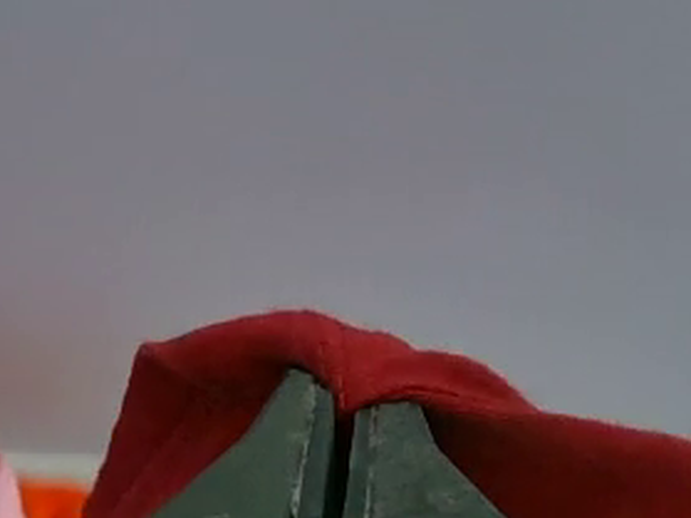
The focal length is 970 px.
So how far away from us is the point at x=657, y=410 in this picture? 951 mm
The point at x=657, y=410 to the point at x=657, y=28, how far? 398 mm
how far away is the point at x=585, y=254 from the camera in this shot 838 mm
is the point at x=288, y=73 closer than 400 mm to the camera No
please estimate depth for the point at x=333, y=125 738 mm
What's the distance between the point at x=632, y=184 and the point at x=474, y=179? 142 mm
